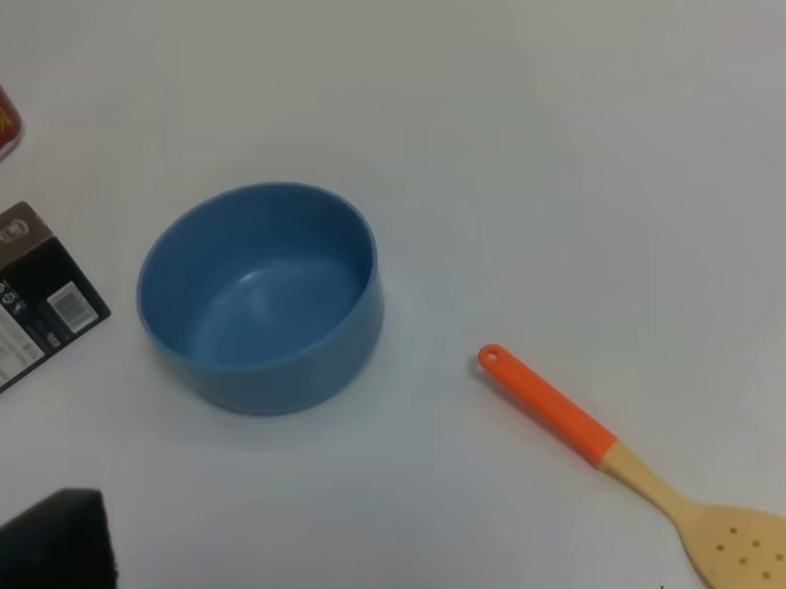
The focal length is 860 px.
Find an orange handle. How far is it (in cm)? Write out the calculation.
Location: (551, 406)
Endpoints: (486, 346), (605, 452)
Size in pixels = √((605 − 486)² + (452 − 346)²) = 159 px
True size ≈ 7.5 cm
Distance = focal length × true size / size in pixels = 860 × 7.5 / 159 = 40.6 cm
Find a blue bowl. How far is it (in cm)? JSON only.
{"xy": [261, 295], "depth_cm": 46.6}
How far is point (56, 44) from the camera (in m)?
0.63
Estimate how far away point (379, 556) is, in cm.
37.9
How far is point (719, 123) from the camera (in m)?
0.53
